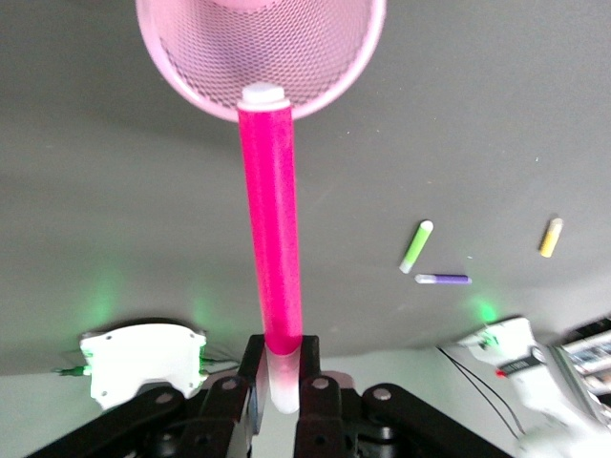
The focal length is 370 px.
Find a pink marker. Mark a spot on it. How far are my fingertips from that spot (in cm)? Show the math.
Where the fingertips would meet: pixel (285, 372), depth ~ 16.4 cm
Pink marker: pixel (263, 109), depth ~ 10.3 cm
Ahead = object depth - fingertip depth = 10.3 - 16.4 = -6.1 cm
Right of the fingertips ~ -0.2 cm
Down from the fingertips ~ -9.7 cm
Straight-line distance = sqrt(ahead**2 + right**2 + down**2) = sqrt((-6.1)**2 + (-0.2)**2 + (-9.7)**2) = 11.5 cm
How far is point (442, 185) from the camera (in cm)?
42.5
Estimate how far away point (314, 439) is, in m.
0.087
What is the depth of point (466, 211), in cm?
48.7
